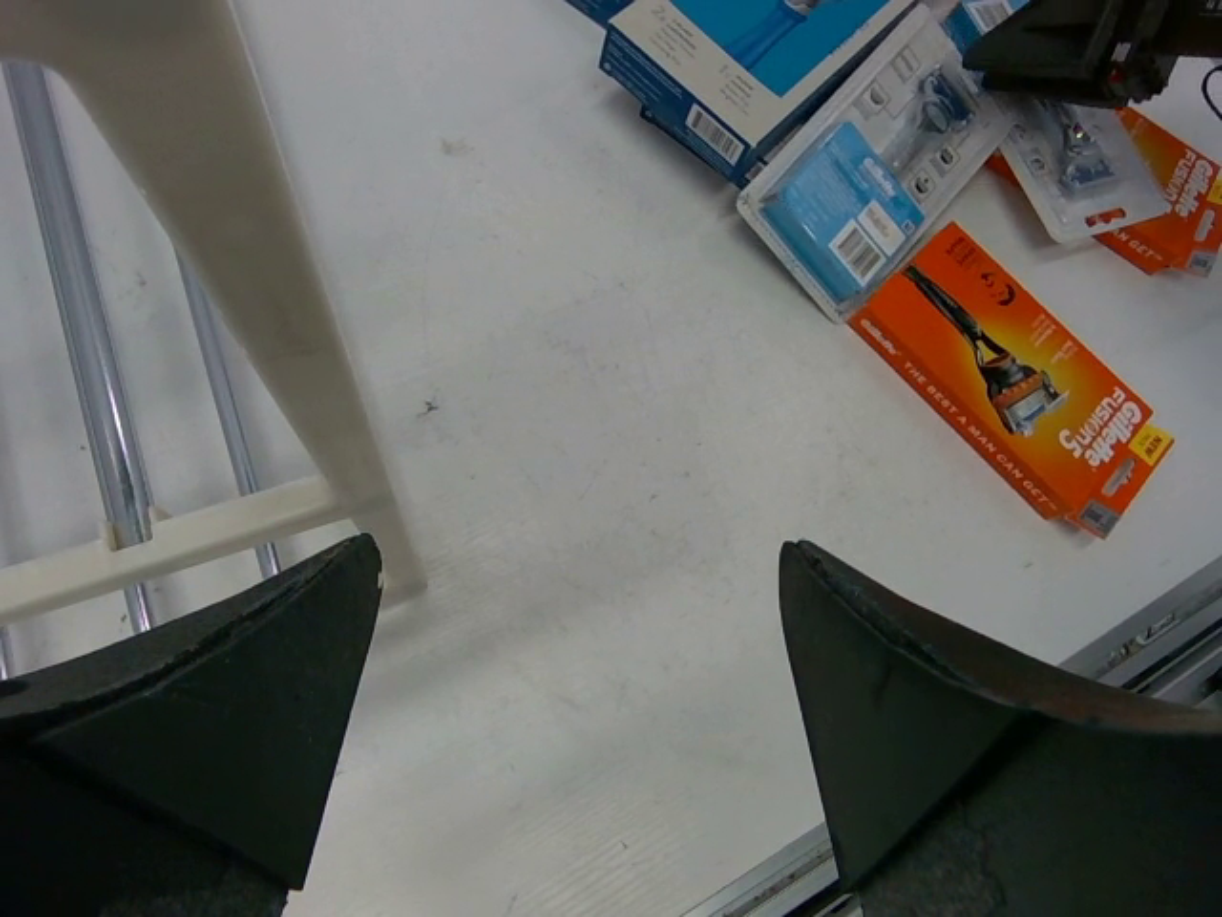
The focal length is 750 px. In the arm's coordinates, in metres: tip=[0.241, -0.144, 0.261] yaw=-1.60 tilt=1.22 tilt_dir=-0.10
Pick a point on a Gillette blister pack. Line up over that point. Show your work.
Gillette blister pack: pixel (860, 186)
Going straight down, the gripper lands at: (512, 656)
Error right in the image ~ 0.195 m
Error up in the image ~ 0.282 m
Image right, in the arm's axes = (cos(yaw), sin(yaw)) = (cos(-1.60), sin(-1.60)) = (-0.029, -1.000)
Image up, in the arm's axes = (-sin(yaw), cos(yaw)) = (1.000, -0.029)
Move = error right * image right + error up * image up = 0.195 * (-0.029, -1.000) + 0.282 * (1.000, -0.029) = (0.276, -0.203) m
Goal = tip + move = (0.241, -0.144) + (0.276, -0.203) = (0.517, -0.347) m
Length of the move = sqrt(0.276**2 + (-0.203)**2) = 0.343 m
Lined up already (within 0.02 m)? 0.343 >= 0.02, so no
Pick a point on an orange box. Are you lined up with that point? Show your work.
Orange box: pixel (1072, 438)
Going straight down, the gripper lands at: (512, 656)
Error right in the image ~ 0.328 m
Error up in the image ~ 0.135 m
Image right, in the arm's axes = (cos(yaw), sin(yaw)) = (cos(-1.60), sin(-1.60)) = (-0.029, -1.000)
Image up, in the arm's axes = (-sin(yaw), cos(yaw)) = (1.000, -0.029)
Move = error right * image right + error up * image up = 0.328 * (-0.029, -1.000) + 0.135 * (1.000, -0.029) = (0.125, -0.332) m
Goal = tip + move = (0.241, -0.144) + (0.125, -0.332) = (0.366, -0.476) m
Length of the move = sqrt(0.125**2 + (-0.332)**2) = 0.355 m
Lined up (within 0.02 m)? 0.355 >= 0.02, so no
